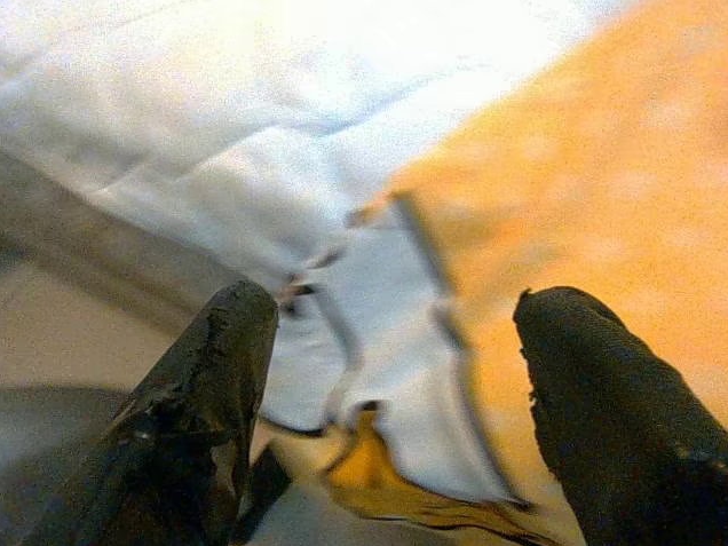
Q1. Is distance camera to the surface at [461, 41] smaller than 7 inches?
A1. No

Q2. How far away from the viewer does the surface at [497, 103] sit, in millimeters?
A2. 211 millimeters

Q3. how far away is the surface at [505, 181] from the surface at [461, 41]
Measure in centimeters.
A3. 9 centimeters

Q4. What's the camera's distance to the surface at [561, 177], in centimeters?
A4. 18 centimeters

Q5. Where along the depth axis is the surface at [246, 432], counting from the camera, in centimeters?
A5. 8 centimeters

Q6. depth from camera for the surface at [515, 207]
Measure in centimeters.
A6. 18 centimeters

